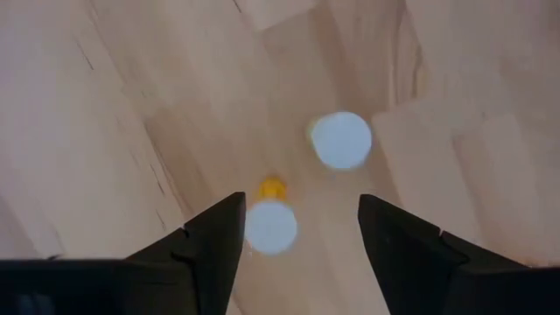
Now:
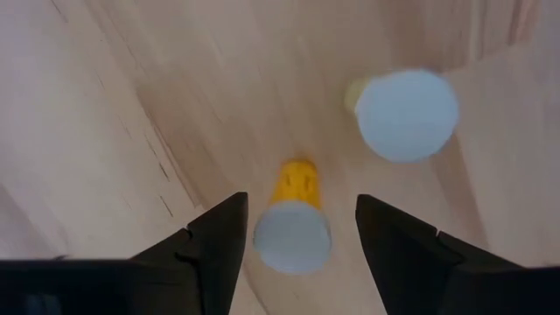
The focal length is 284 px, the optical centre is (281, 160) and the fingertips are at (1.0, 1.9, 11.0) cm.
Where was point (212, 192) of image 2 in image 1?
[200, 204]
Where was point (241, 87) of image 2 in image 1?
[226, 122]
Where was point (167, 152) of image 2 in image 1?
[166, 173]
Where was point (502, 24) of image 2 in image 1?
[407, 84]
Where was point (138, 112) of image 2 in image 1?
[144, 141]
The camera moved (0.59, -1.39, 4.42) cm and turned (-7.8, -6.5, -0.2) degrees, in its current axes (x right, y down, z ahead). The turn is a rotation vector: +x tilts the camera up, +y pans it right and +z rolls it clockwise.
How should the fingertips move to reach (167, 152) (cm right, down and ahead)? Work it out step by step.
Same point in image 1: (166, 173)
Lens distortion: small
With the camera's turn undone = (166, 173) rotated by (7.8, 6.5, 0.2) degrees = (202, 134)
Disparity in x = 202 - 167 = 35 px
Pixels from centre = 202 - 281 = -79 px
Depth = (focal length * move right - pixels from centre * move ahead) / disparity = (284 * 0.59 - (-79) * 4.42) / 35 = (167.56 - (-349.18)) / 35 = 516.74 / 35 = 14.8 cm
Right of the camera = (x - centre x) * depth / focal length = (167 - 281) * 14.8 / 284 = -5.9 cm
Down from the camera = (y - centre y) * depth / focal length = (152 - 160) * 14.8 / 284 = -0.4 cm
From the fingertips = (right, down, depth) - fingertips = (-5.9, -0.4, 14.8) - (1.0, 1.9, 11.0) = (-6.9, -2.3, 3.8) cm
Would the fingertips close on that exact spot? no
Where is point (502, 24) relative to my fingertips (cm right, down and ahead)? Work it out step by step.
Same point in image 1: (407, 84)
Lens distortion: small
With the camera's turn undone = (407, 84) rotated by (7.8, 6.5, 0.2) degrees = (456, 35)
Disparity in x = 456 - 502 = -46 px
Pixels from centre = 456 - 281 = 175 px
Depth = (focal length * move right - pixels from centre * move ahead) / disparity = (284 * 0.59 - 175 * 4.42) / (-46) = (167.56 - 773.5) / (-46) = -605.94 / (-46) = 13.2 cm
Right of the camera ≈ 10.4 cm
Down from the camera ≈ -6.4 cm
From the fingertips = (right, down, depth) - fingertips = (10.4, -6.4, 13.2) - (1.0, 1.9, 11.0) = (9.4, -8.3, 2.2) cm
Would the fingertips close on that exact spot? no
